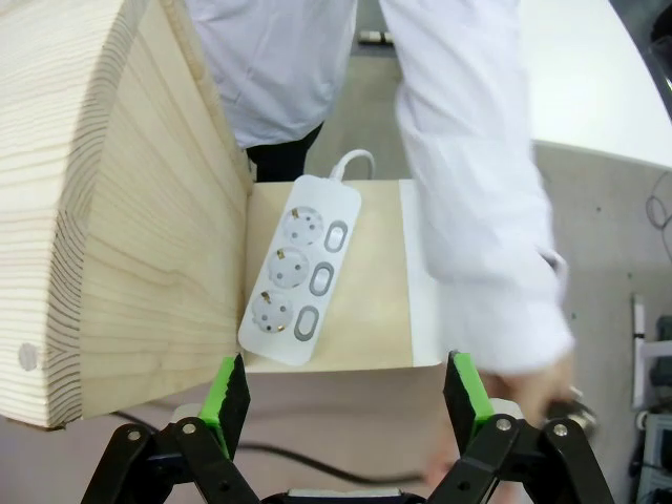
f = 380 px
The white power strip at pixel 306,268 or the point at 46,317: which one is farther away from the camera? The white power strip at pixel 306,268.
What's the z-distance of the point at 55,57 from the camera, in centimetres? Roughly 9.9 cm.
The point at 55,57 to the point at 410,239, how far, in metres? Roughly 0.352 m.
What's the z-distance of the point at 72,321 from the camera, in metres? Roughly 0.096 m.
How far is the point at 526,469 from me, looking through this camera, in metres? Roughly 0.085 m.
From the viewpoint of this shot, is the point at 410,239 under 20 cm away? No.
